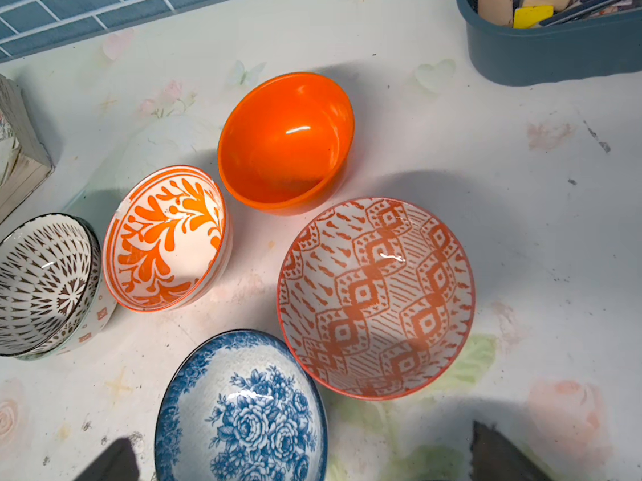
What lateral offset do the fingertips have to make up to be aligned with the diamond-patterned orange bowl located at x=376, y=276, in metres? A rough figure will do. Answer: 0.06 meters right
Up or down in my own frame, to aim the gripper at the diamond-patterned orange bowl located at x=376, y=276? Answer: down
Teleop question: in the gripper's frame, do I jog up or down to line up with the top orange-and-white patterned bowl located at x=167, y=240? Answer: down
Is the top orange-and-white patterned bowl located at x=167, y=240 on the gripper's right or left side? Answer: left
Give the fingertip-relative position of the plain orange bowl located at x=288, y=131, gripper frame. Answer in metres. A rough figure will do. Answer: 0.01 meters left, 0.01 meters up, 0.28 meters forward
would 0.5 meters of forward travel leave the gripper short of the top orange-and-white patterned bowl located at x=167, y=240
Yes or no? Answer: no
